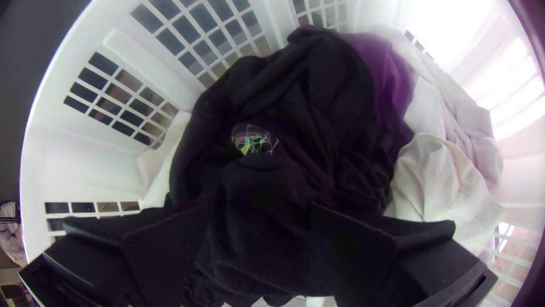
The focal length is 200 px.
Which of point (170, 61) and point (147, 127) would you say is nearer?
point (170, 61)

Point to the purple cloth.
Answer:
(392, 74)

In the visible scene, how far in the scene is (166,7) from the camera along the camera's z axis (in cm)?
12.5

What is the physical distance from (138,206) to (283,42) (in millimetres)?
312

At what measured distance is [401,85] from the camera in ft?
0.518

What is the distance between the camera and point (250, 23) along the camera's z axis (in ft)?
0.604

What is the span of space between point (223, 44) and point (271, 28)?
61mm

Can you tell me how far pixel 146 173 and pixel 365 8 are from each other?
0.405 metres

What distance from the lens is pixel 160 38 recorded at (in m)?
0.152

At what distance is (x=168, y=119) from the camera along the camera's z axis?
0.250 m

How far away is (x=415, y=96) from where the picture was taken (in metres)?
0.156

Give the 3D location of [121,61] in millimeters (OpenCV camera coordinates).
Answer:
(-141, -98, 146)

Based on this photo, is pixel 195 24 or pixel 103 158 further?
pixel 103 158

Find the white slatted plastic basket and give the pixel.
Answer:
[57,165]

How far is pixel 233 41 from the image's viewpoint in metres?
0.198

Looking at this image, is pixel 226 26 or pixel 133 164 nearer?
pixel 226 26

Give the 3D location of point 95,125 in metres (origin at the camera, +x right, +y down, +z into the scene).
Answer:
(-0.209, -0.040, 0.183)

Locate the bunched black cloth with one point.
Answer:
[284,187]

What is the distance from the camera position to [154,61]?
0.170m

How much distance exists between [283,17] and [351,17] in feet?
0.378
